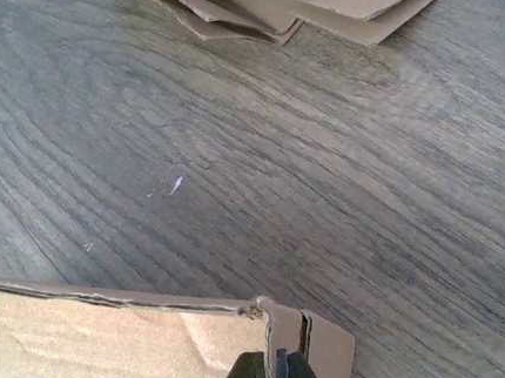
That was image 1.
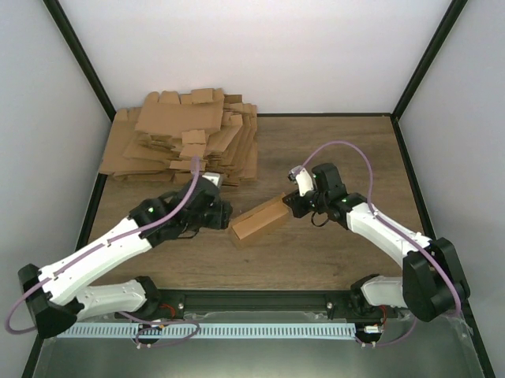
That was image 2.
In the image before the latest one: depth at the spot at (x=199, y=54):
295 mm
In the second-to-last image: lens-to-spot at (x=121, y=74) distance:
311 mm
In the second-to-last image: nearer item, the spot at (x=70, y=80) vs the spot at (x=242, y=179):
the spot at (x=242, y=179)
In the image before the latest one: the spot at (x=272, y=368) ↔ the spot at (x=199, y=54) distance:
246 mm
